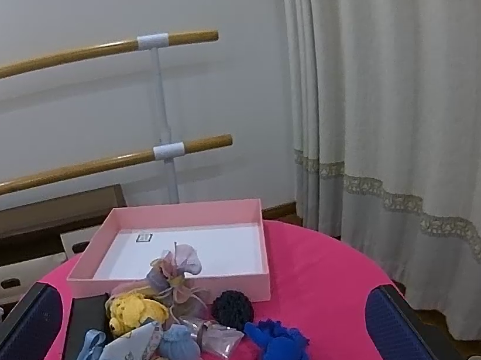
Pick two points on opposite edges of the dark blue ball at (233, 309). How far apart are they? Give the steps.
Physical size ≈ 5.5 cm
Endpoints: (212, 302), (254, 316)
Size in the image = √((254 - 212)² + (316 - 302)²) = 44 px
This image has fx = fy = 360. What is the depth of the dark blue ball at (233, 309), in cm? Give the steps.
Depth = focal length · physical size / size in the image = 360 · 5.5 / 44 = 45.0 cm
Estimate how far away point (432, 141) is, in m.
1.052
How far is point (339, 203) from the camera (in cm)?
171.3
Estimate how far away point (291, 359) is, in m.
0.323
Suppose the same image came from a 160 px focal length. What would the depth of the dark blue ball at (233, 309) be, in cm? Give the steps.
Depth = focal length · physical size / size in the image = 160 · 5.5 / 44 = 20.0 cm
